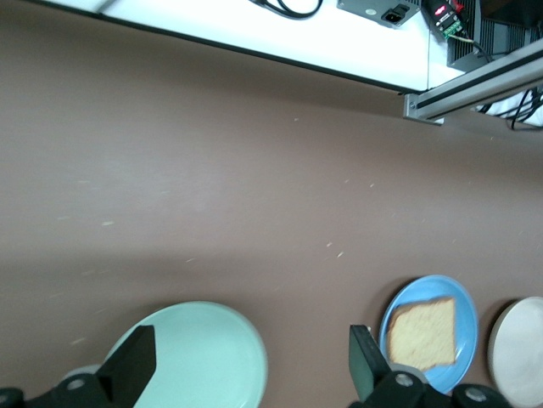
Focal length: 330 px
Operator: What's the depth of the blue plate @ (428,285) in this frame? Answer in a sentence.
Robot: From the viewpoint of this photo, the blue plate @ (428,285) is 21.1 inches away.
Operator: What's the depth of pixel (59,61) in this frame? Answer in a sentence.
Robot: From the viewpoint of this photo, pixel (59,61) is 14.8 inches away.
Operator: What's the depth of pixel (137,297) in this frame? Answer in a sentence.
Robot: From the viewpoint of this photo, pixel (137,297) is 15.8 inches away.
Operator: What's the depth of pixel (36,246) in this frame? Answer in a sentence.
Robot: From the viewpoint of this photo, pixel (36,246) is 14.4 inches away.
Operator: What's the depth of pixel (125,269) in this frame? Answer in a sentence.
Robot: From the viewpoint of this photo, pixel (125,269) is 15.6 inches away.
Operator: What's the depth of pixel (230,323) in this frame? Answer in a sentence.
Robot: From the viewpoint of this photo, pixel (230,323) is 16.8 inches away.
